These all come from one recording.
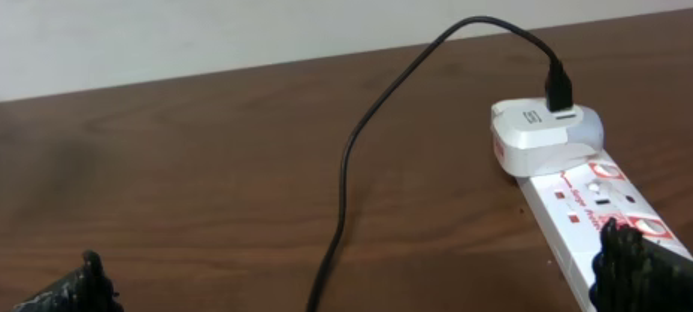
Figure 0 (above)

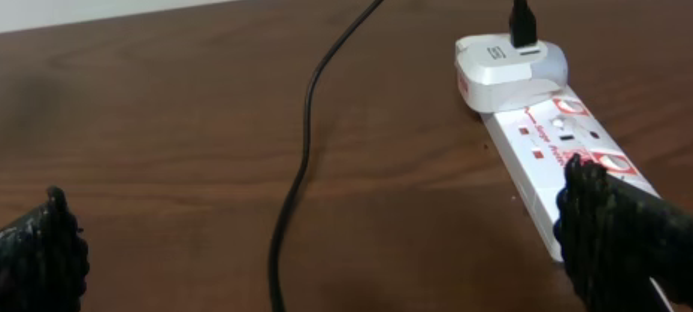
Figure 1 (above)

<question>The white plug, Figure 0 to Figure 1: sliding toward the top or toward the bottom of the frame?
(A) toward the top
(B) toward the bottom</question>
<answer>A</answer>
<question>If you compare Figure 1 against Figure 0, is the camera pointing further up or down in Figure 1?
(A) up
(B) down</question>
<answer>B</answer>
